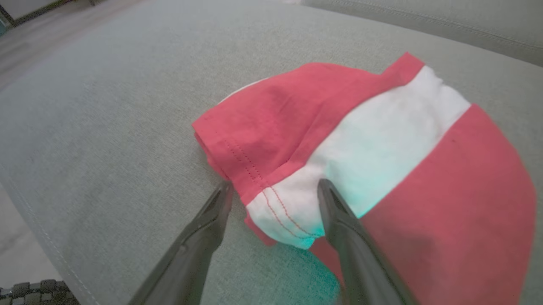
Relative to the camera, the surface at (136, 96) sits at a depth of 0.235 metres.
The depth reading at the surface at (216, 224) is 0.082 metres.
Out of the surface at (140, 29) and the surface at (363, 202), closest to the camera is the surface at (363, 202).
